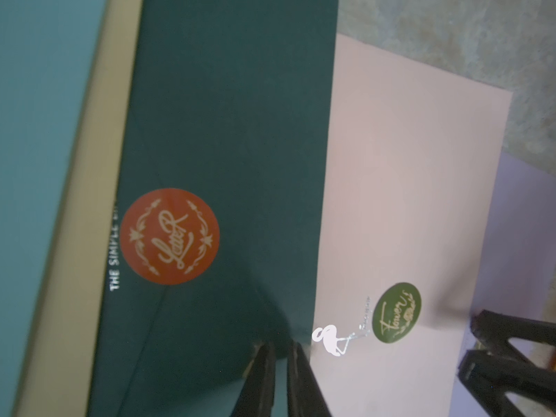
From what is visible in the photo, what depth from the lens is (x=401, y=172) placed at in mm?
104

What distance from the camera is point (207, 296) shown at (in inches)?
3.18

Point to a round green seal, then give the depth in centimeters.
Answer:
(395,313), 11.3 centimeters

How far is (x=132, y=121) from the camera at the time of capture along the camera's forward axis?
7.0 cm

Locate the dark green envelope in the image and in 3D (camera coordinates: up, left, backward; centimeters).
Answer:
(210, 126), at (2.4, 2.1, -7.6)

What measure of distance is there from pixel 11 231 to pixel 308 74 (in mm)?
98

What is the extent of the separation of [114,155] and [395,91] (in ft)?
0.347

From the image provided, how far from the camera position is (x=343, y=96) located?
0.092m

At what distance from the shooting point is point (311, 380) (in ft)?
0.224

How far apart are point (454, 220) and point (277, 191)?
9.8 centimetres

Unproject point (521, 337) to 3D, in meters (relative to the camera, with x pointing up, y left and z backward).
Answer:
(-0.060, -0.120, -0.109)

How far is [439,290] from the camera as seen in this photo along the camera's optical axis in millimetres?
121

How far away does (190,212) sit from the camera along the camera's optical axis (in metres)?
0.076

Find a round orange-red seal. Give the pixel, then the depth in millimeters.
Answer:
(169, 236), 75 millimeters

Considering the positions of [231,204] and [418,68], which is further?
[418,68]

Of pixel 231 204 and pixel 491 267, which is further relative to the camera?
pixel 491 267

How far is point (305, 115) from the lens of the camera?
8.5 cm

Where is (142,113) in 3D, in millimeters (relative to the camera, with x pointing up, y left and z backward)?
(26, 40, -71)

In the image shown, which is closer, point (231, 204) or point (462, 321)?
point (231, 204)

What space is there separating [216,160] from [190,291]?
42 millimetres
